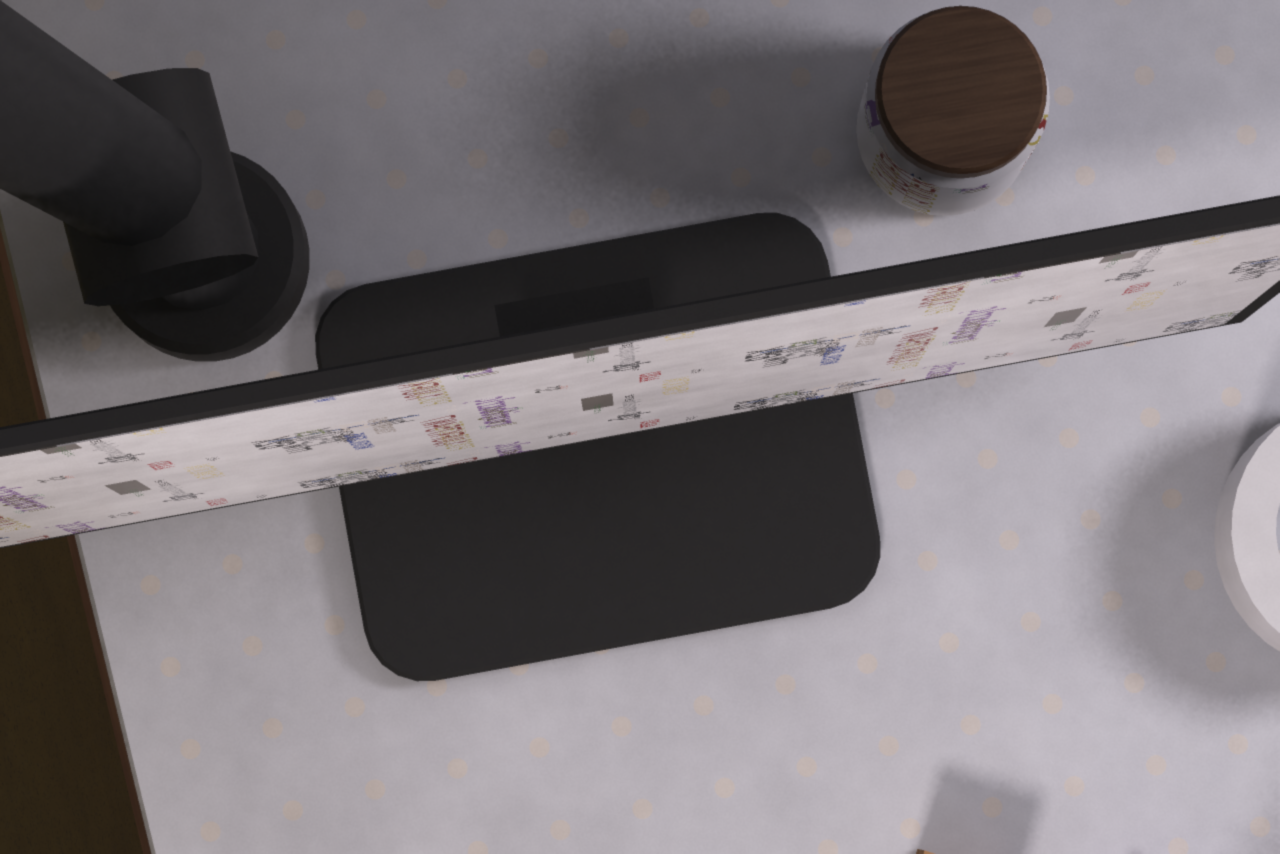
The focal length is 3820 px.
Prompt: How far off is point (971,754) from whoever took this picture?
Response: Approximately 5.3 feet

Prompt: Work out how far the monitor at (637,495) is from point (402,489).
Response: Approximately 0.3 feet

Prompt: Can you measure point (115,282) to the jar at (952,110)?
Response: Approximately 1.2 feet

Prompt: depth of the jar at (952,110)
Response: Approximately 5.0 feet

Prompt: What's the range from the camera to the monitor at (637,495)?
Response: Approximately 5.3 feet

Prompt: How far is point (807,249) from me, looking through this camera?
Response: Approximately 5.3 feet

